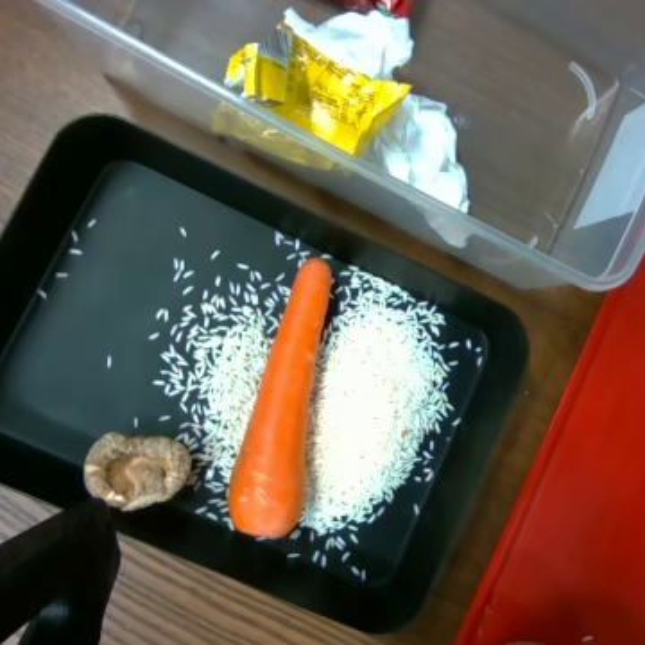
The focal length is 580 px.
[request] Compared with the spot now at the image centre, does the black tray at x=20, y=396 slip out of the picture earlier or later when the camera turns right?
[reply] Earlier
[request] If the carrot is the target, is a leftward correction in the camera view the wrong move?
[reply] No
